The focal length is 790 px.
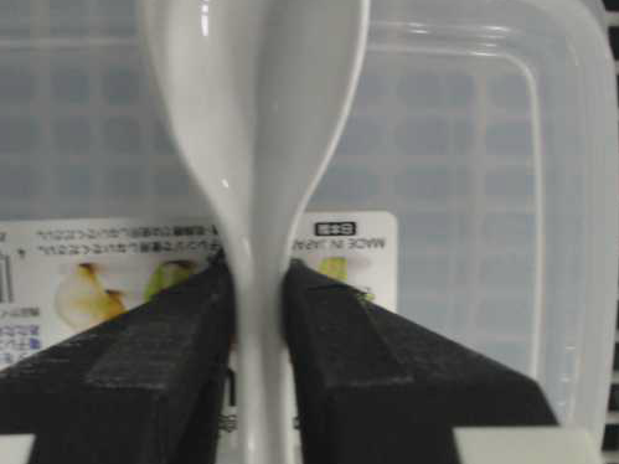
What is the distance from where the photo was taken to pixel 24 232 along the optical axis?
0.16 metres

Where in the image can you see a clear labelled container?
(486, 142)

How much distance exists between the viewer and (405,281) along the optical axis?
6.75 inches

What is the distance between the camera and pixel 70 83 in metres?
0.15

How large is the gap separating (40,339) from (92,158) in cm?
4.0

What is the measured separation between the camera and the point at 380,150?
0.17 metres

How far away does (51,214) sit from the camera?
0.520 feet

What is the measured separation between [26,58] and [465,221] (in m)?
0.10

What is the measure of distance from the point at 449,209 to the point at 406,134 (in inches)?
0.73

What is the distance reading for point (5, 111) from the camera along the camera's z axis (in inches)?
6.04

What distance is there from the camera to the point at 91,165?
157mm

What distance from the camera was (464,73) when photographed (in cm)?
16.5

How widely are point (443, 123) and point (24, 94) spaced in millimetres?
85

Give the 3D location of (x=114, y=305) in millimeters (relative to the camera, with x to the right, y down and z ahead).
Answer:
(-41, 15, 163)

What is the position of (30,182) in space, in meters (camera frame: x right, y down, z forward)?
(-0.056, -0.010, 0.157)

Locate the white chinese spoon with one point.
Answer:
(257, 104)
